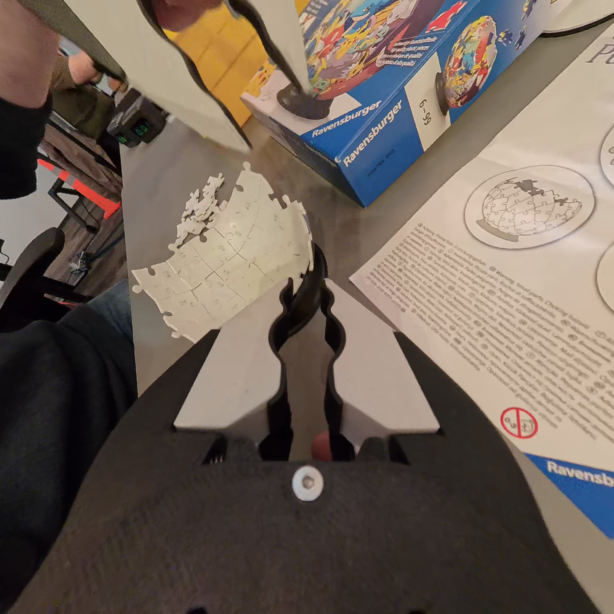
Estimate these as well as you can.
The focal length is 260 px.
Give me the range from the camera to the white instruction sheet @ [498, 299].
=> Depth: 124 mm.
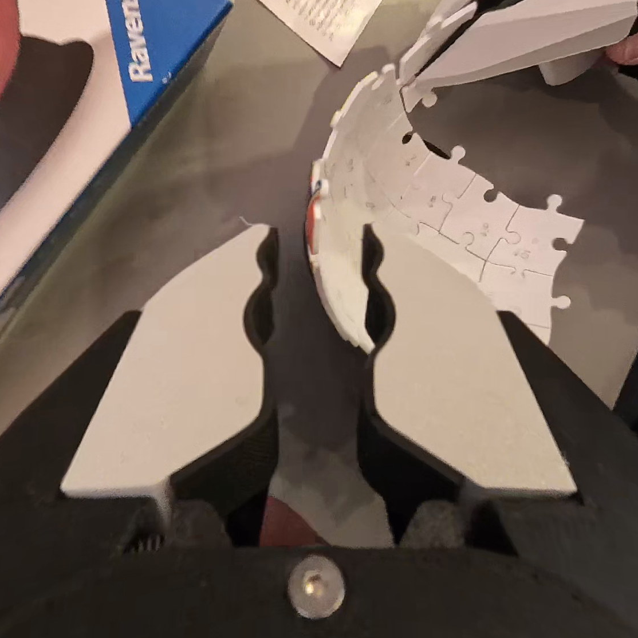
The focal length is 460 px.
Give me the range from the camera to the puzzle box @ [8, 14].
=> Depth: 102 mm.
